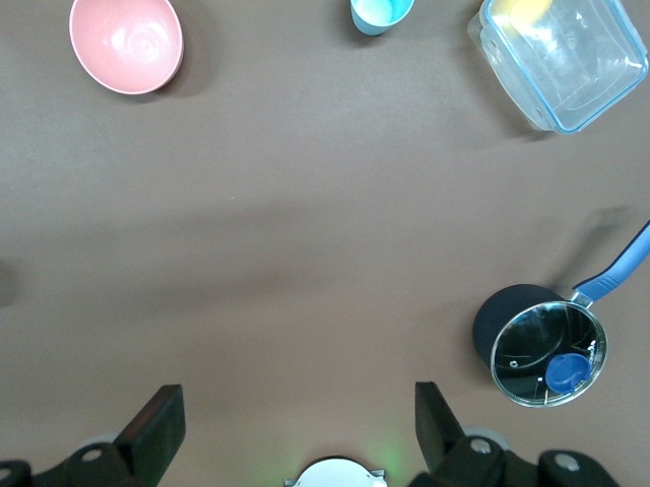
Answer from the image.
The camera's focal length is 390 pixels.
As the crow flies, the surface at (116, 87) to the surface at (578, 225) is 69.8 centimetres.
The depth of the surface at (270, 249) is 60.8 centimetres.
The vector from the surface at (270, 249) to the surface at (230, 395) has a length of 27.2 centimetres.
The distance between the lens and the surface at (485, 125) is 56.6 centimetres.
From the viewpoint of this photo, the surface at (230, 395) is 67.3 centimetres away.
The actual distance between the surface at (142, 391) and the surface at (321, 398) is close to 30.6 centimetres.
